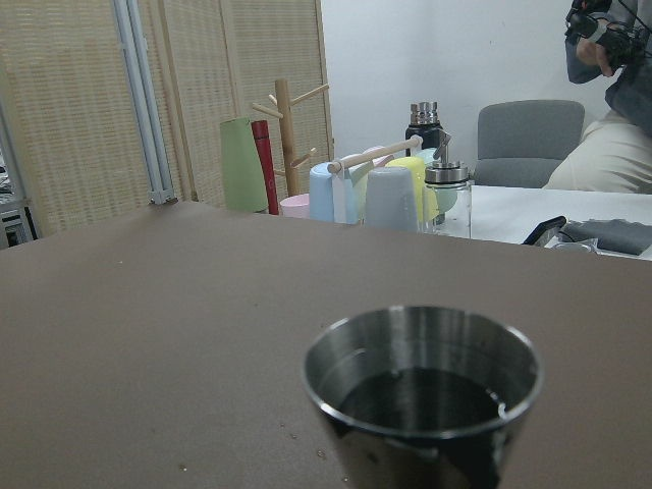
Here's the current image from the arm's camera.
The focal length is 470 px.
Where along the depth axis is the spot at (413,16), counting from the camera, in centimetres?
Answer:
231.0
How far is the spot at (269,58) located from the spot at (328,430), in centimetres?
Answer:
177.8
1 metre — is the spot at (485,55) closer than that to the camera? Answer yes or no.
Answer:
No
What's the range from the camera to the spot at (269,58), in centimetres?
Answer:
170.8
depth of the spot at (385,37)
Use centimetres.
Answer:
242.3
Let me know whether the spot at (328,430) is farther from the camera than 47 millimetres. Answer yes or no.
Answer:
Yes
